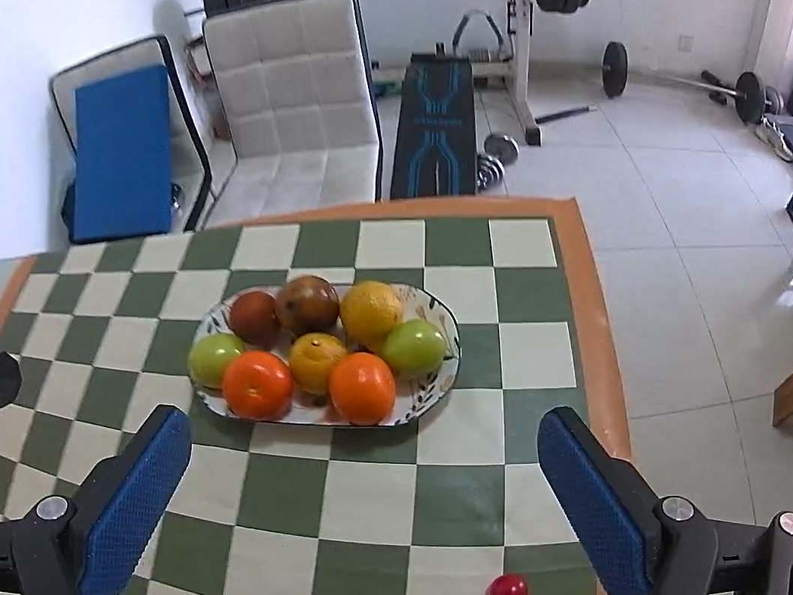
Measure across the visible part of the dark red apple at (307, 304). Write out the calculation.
Real span ≈ 6.3 cm
Edge pixels: (276, 308), (340, 301)
Span in pixels = √((340 - 276)² + (308 - 301)²) = 64 px
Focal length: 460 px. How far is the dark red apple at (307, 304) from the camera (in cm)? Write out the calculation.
Depth = focal length × real span / span in pixels = 460 × 6.3 / 64 = 45.3 cm
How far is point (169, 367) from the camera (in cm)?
49.4
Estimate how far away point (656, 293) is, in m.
1.271
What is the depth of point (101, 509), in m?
0.069
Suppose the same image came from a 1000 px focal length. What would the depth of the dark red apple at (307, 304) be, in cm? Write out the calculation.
Depth = focal length × real span / span in pixels = 1000 × 6.3 / 64 = 98.4 cm
